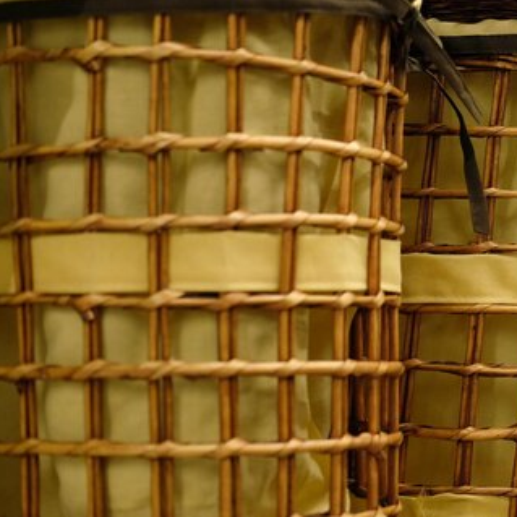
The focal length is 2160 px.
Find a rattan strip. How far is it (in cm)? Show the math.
Pixel: (230, 205)
Edge pixels: (230, 511), (235, 15)
Span in the image = √((235 - 230)² + (511 - 15)²) = 496 px
Physical span ≈ 47.2 cm
Distance from the camera = focal length × physical span / span in the image = 2160 × 47.2 / 496 = 205.5 cm
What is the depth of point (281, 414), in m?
2.08
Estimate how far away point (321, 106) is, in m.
2.13
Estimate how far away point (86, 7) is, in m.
2.05
